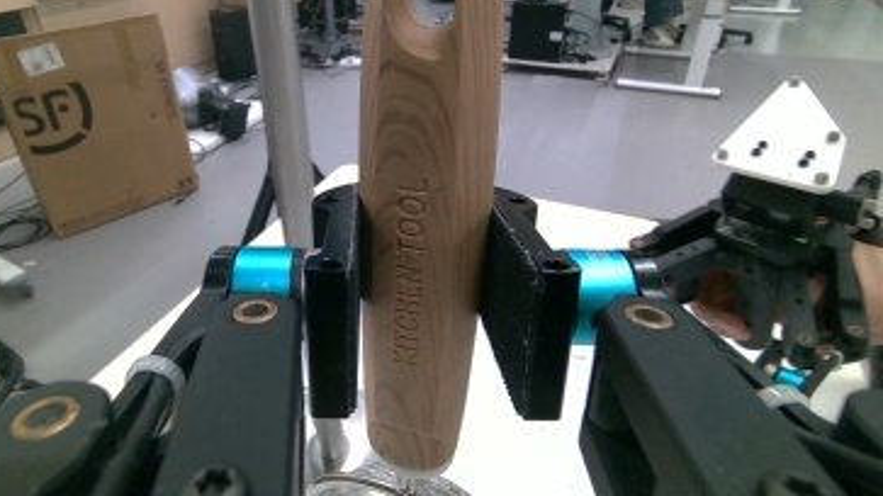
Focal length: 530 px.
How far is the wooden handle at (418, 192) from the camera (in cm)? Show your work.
Real size ≈ 2.2 cm
Endpoints: (362, 190), (491, 196)
Apparent size = sqrt((491 - 362)^2 + (196 - 190)^2) = 129 px
Distance = focal length * real size / apparent size = 530 * 2.2 / 129 = 9.0 cm
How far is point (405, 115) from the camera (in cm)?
8.6
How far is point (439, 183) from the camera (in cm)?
8.8
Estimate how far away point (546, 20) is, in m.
3.013
